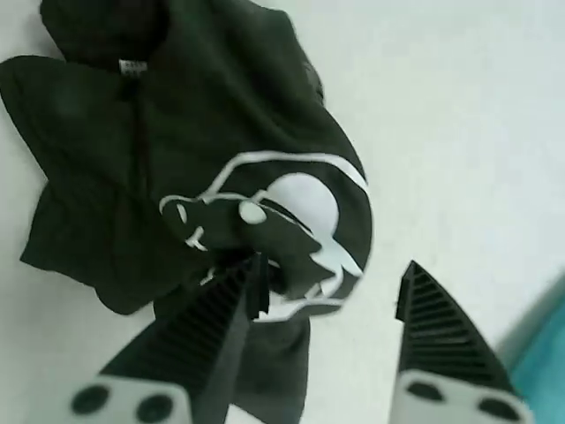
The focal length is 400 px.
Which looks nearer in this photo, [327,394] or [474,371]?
[474,371]

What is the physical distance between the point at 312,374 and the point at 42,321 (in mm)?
154

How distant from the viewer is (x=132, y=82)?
0.699ft

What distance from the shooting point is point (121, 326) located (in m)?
0.224

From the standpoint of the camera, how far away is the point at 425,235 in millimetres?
238

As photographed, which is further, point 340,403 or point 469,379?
point 340,403

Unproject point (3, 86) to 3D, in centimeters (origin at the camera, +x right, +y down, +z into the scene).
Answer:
(-15.3, -6.7, 21.0)

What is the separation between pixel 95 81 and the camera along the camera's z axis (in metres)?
0.209

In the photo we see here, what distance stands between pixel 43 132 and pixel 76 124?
0.066 ft

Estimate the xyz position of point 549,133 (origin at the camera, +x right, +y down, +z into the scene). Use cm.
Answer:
(15.6, -4.8, 24.2)

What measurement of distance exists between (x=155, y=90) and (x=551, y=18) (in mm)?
235

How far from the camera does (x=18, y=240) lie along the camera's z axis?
218 millimetres

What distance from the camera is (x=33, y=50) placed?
0.216 metres

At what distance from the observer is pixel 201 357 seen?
0.291 ft

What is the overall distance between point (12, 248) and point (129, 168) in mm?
81

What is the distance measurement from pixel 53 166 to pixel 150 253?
0.071 meters

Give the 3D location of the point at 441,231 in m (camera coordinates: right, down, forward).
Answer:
(0.089, 0.012, 0.238)

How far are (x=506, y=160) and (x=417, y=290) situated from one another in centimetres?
16.8

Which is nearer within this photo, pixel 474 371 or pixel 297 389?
pixel 474 371

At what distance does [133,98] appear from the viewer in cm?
21.0

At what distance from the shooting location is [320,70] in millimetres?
230
